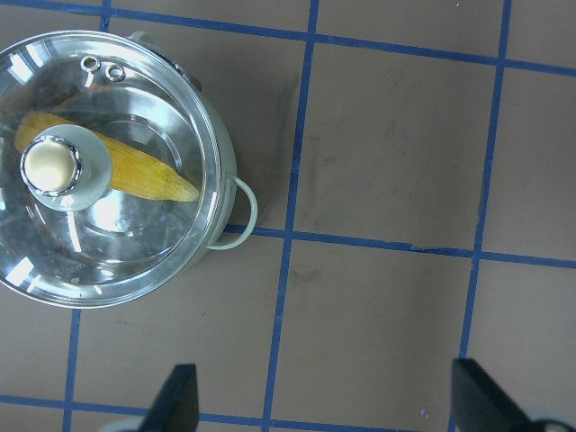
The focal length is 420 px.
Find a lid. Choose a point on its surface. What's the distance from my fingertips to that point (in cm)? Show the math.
Where the fingertips would meet: pixel (321, 369), depth ≈ 16.0 cm
Lid: pixel (136, 235), depth ≈ 42.8 cm
Forward = object depth − fingertip depth = 42.8 − 16.0 = 26.8 cm
Right of the fingertips ≈ -17.3 cm
Down from the fingertips ≈ -3.7 cm
Straight-line distance = √(forward² + right² + down²) = √(26.8² + (-17.3)² + (-3.7)²) = 32.1 cm
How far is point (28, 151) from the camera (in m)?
0.30
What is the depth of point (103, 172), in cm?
33.0
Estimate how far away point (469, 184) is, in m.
0.52
